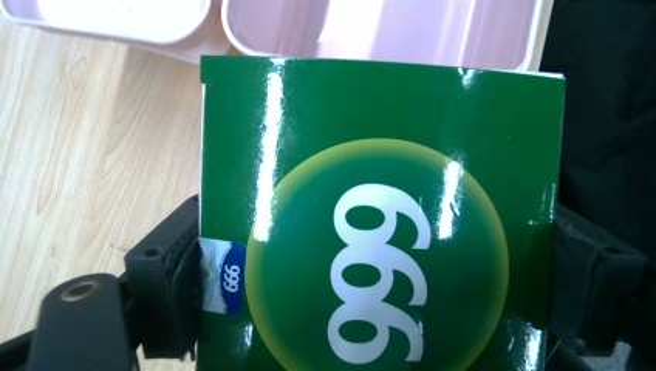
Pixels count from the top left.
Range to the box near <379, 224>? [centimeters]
Close to 7.2cm.
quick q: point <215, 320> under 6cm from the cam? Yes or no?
no
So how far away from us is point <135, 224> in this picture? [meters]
0.310m, roughly.
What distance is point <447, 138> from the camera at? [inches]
Somewhere near 2.8in.
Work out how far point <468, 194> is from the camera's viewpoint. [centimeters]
That's 7.2cm.
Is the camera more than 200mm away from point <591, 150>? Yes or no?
yes
